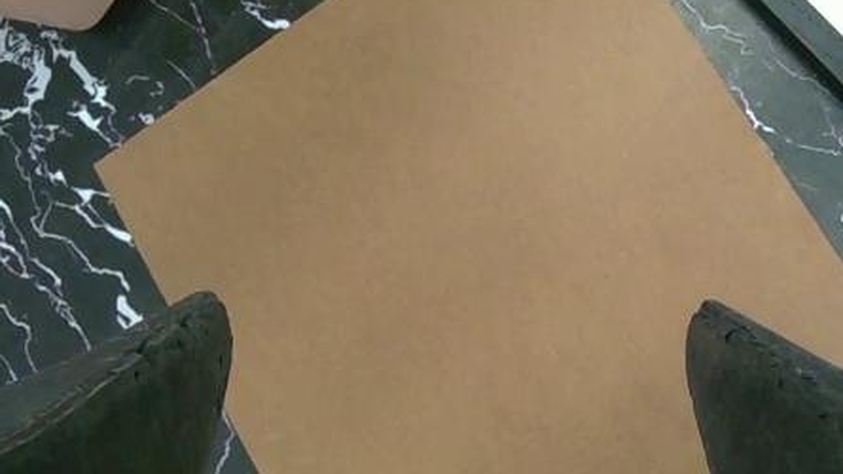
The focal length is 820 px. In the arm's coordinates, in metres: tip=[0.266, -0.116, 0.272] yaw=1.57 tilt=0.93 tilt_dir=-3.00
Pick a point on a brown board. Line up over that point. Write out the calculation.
Brown board: at (463, 192)
Spot straight below the gripper: (560, 268)
Gap right in the picture ≈ -0.048 m
Gap up in the picture ≈ 0.038 m
Picture right, in the arm's axes = (cos(yaw), sin(yaw)) = (cos(1.57), sin(1.57)) = (0.001, 1.000)
Picture up, in the arm's axes = (-sin(yaw), cos(yaw)) = (-1.000, 0.001)
Move = gap right × picture right + gap up × picture up = -0.048 × (0.001, 1.000) + 0.038 × (-1.000, 0.001) = (-0.038, -0.048) m
Target = tip + move = (0.266, -0.116) + (-0.038, -0.048) = (0.228, -0.164) m
Distance to move = √((-0.038)² + (-0.048)²) = 0.061 m
Already lined up (within 0.02 m)? 0.061 ≥ 0.02, so no
